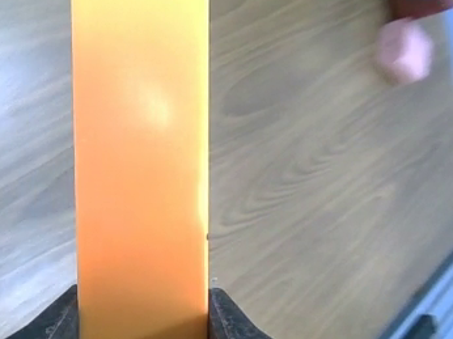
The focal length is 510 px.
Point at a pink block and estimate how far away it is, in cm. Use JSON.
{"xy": [405, 47], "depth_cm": 45.2}
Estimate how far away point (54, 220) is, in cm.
27.3
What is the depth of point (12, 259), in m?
0.259
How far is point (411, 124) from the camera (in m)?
0.513
